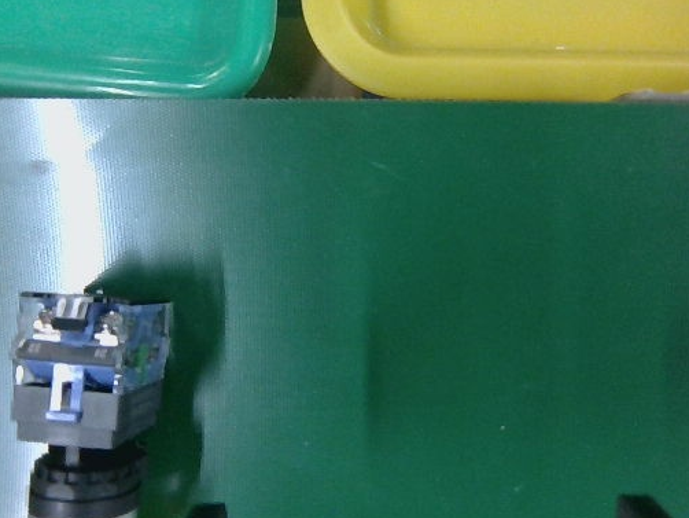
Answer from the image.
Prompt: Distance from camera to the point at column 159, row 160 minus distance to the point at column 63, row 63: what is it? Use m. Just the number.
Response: -0.048

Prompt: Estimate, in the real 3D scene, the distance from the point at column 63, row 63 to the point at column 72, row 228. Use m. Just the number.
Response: 0.080

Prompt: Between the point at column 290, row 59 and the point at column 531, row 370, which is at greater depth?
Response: point at column 290, row 59

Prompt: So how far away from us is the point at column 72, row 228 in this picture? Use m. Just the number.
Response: 0.196

